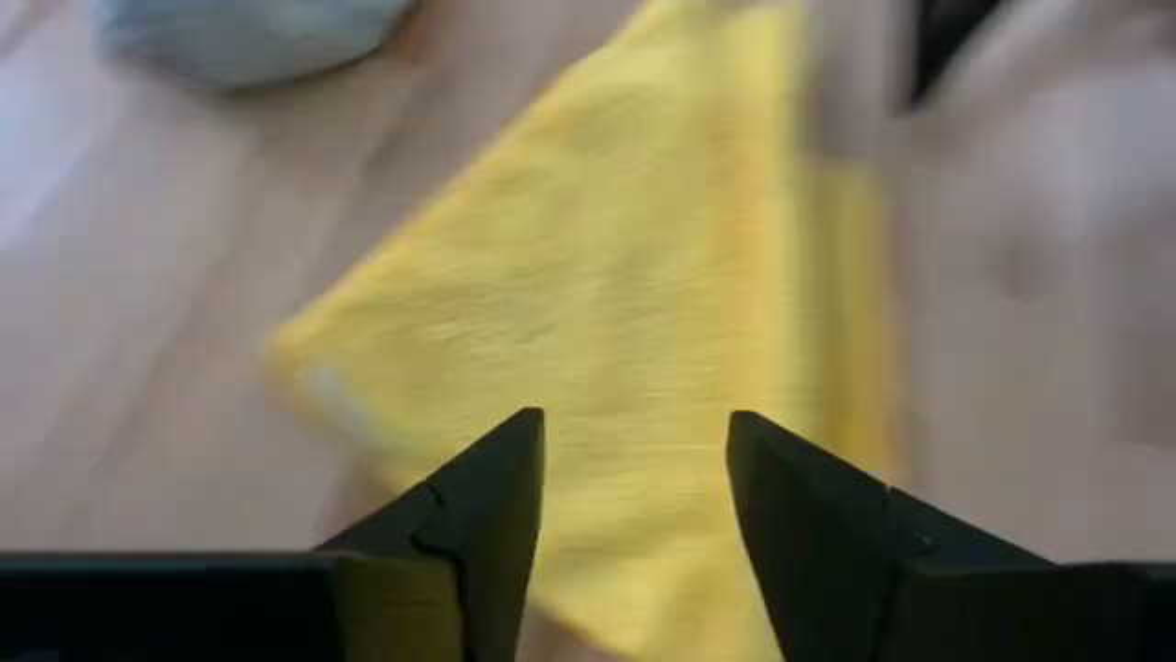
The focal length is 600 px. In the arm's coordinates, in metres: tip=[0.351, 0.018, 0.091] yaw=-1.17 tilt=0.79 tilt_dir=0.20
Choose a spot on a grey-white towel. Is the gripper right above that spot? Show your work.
Grey-white towel: at (241, 28)
Spot straight below the gripper: (563, 512)
Offset right in the picture: about -0.125 m
Offset up in the picture: about 0.158 m
Picture right, in the arm's axes = (cos(yaw), sin(yaw)) = (cos(-1.17), sin(-1.17)) = (0.390, -0.921)
Picture up, in the arm's axes = (-sin(yaw), cos(yaw)) = (0.921, 0.390)
Move = offset right * picture right + offset up * picture up = -0.125 * (0.390, -0.921) + 0.158 * (0.921, 0.390) = (0.097, 0.177) m
Target = tip + move = (0.351, 0.018) + (0.097, 0.177) = (0.448, 0.195) m
Length of the move = sqrt(0.097^2 + 0.177^2) = 0.202 m
Lined up (within 0.02 m)? 0.202 >= 0.02, so no
